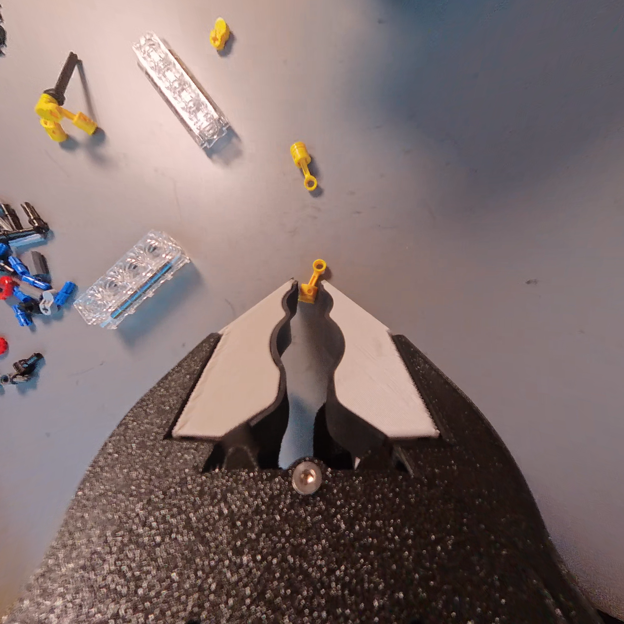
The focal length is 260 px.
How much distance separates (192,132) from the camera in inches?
6.44

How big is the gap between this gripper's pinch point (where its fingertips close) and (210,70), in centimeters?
15.6

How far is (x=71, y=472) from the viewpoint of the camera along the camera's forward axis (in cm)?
16.7

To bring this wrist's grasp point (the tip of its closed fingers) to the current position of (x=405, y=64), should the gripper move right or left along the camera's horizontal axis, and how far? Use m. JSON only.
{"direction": "right", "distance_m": 0.055}

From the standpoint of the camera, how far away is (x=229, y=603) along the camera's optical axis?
38 mm

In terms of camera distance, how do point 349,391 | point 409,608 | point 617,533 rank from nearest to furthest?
1. point 409,608
2. point 349,391
3. point 617,533

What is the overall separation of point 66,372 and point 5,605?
15.2cm

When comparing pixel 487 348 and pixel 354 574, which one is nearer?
pixel 354 574

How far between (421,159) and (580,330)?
126mm

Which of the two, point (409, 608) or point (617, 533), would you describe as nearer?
point (409, 608)

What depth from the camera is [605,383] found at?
0.14 m

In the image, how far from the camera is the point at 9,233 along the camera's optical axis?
17.0cm

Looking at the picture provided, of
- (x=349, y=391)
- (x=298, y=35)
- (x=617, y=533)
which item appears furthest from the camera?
(x=298, y=35)

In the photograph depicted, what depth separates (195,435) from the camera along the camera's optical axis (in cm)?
6.4

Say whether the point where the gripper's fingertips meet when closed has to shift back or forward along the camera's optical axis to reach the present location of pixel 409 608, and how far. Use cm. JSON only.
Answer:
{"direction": "back", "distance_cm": 11.5}

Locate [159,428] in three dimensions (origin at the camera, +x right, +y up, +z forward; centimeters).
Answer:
(-3.8, -2.9, 6.5)

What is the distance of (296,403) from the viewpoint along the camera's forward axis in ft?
0.51

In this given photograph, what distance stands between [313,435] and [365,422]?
97 mm

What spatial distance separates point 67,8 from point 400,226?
0.904 ft

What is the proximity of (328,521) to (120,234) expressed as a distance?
7.86 inches

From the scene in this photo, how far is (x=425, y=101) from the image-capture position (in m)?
0.15

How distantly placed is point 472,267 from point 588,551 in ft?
0.51

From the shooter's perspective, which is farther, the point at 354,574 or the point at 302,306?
the point at 302,306

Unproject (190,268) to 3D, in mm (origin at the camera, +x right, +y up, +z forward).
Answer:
(-77, 28, 165)

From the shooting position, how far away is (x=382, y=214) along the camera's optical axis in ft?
0.50

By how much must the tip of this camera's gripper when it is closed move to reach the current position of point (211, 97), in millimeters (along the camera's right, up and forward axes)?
(-65, 123, 15)

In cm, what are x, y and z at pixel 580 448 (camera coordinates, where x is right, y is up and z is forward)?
(14.0, -7.1, 13.6)
